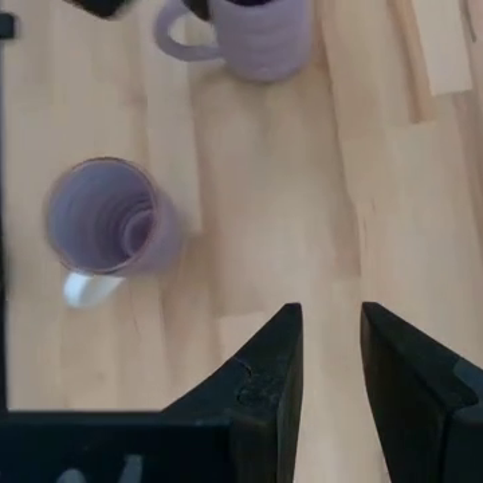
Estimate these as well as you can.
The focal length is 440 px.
If the photo were flipped vertically, which side would the handle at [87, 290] be on, left or right?

Left

Sweeping a ruler's edge bottom-to-top across the picture, which object does it meet first, the handle or the ribbed lilac mug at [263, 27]?

The handle

If the handle got shoved toward the ribbed lilac mug, would it move to the right from the camera's view?

Yes

